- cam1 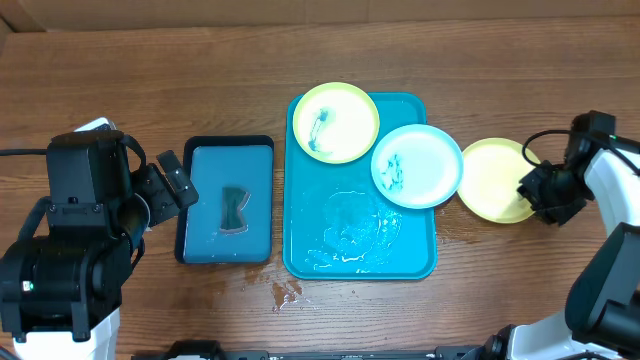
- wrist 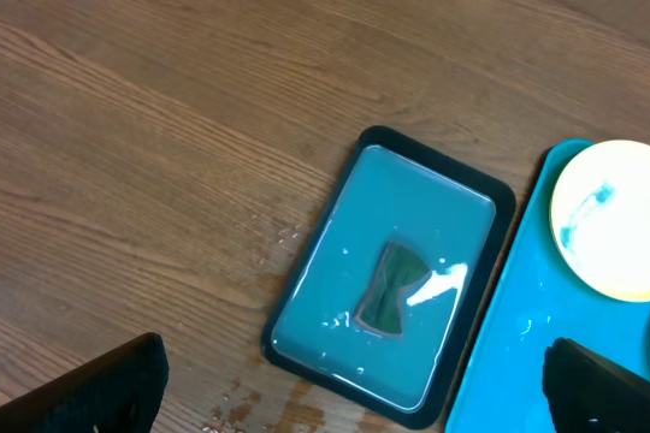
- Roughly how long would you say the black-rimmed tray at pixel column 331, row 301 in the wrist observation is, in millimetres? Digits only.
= 286
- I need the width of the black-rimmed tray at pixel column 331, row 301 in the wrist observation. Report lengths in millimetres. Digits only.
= 197
